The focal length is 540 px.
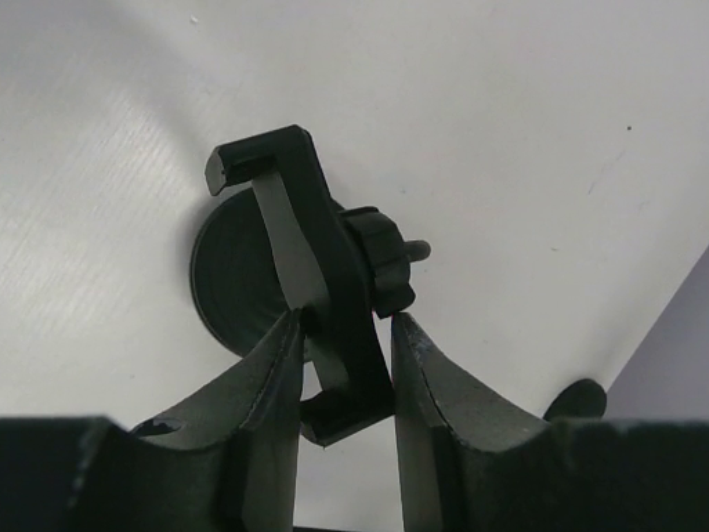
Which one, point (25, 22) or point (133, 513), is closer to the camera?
point (133, 513)

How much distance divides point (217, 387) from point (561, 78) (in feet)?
1.398

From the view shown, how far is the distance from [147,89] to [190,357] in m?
0.175

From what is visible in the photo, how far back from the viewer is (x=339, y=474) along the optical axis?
497 millimetres

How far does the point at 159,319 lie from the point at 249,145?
23.6 centimetres

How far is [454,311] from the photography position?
485 mm

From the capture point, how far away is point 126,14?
0.859ft

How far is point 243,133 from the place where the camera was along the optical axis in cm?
31.8

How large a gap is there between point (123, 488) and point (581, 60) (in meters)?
0.479

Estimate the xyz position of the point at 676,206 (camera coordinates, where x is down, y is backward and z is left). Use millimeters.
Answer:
(-68, -613, -368)

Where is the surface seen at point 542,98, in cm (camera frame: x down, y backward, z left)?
(-13.4, -43.1, -15.1)

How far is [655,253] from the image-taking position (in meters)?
0.633

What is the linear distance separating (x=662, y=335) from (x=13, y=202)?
2.562 ft

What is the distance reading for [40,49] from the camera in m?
0.250

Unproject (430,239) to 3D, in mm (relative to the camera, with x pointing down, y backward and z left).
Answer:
(-21, -432, -60)

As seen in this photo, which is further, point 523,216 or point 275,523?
point 523,216

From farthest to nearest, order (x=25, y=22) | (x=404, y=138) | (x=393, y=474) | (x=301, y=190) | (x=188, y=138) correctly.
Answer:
(x=393, y=474) → (x=404, y=138) → (x=188, y=138) → (x=25, y=22) → (x=301, y=190)

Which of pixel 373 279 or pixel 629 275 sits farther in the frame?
pixel 629 275

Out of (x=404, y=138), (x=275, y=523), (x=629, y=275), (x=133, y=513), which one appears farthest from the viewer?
(x=629, y=275)

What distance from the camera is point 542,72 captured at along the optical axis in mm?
418

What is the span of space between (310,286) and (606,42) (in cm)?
41.6

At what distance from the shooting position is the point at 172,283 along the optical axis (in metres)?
0.334

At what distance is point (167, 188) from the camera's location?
30.9cm
